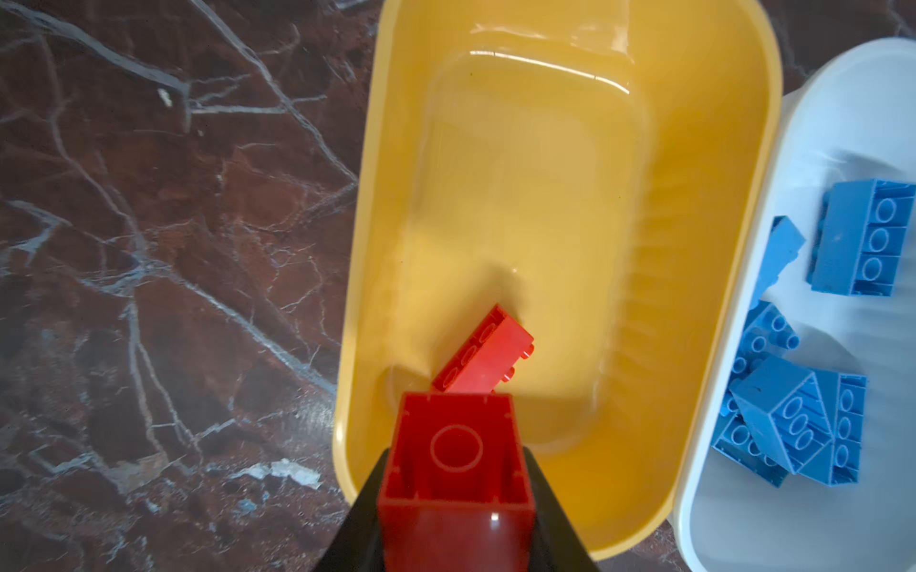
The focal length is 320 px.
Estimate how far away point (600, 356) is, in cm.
20.4
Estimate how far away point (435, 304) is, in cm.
19.3
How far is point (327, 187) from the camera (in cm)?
18.4
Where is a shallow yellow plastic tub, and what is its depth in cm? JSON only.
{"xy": [570, 126], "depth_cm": 18.5}
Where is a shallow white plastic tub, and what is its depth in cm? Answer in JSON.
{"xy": [749, 527], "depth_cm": 19.8}
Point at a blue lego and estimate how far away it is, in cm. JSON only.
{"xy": [777, 396], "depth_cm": 16.8}
